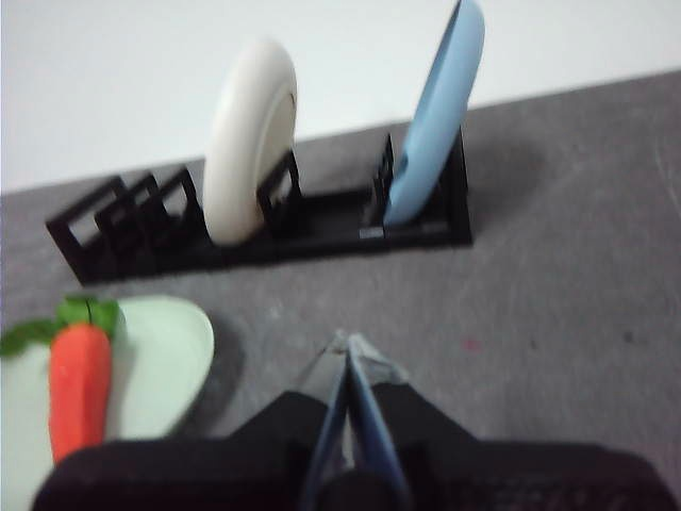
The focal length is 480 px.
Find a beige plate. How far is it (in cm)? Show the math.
Position in the image: (247, 139)
Edge pixels: (223, 244), (277, 43)
Span in the image = √((277 − 223)² + (244 − 43)²) = 208 px
True span ≈ 17.8 cm
Depth = focal length × true span ÷ span in the image = 480 × 17.8 ÷ 208 = 41.1 cm
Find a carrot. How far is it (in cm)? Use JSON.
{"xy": [78, 386], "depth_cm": 30.9}
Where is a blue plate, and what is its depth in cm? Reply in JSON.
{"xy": [436, 106], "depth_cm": 34.5}
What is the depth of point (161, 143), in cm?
83.9
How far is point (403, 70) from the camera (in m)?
0.72
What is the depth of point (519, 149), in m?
0.55
